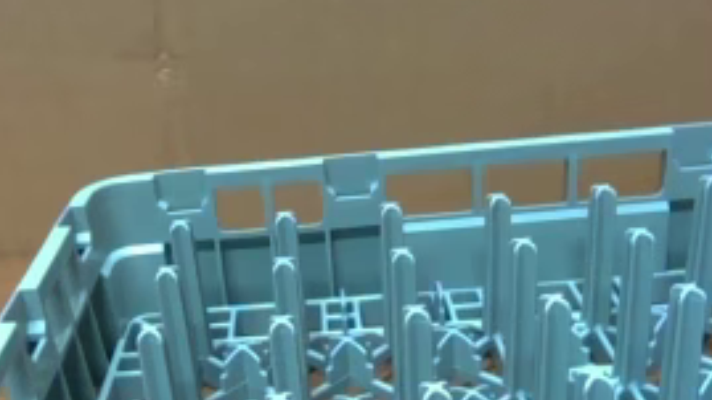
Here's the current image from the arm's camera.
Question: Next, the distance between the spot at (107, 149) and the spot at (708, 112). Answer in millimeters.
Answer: 413 mm

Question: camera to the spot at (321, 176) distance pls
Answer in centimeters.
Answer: Depth: 37.0 cm.

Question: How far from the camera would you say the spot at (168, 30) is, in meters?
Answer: Looks like 0.580 m.

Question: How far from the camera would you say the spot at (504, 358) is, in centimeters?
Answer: 38.0 cm or so.

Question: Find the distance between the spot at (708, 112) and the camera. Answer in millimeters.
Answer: I'd estimate 602 mm.

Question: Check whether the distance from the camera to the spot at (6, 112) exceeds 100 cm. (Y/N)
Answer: N

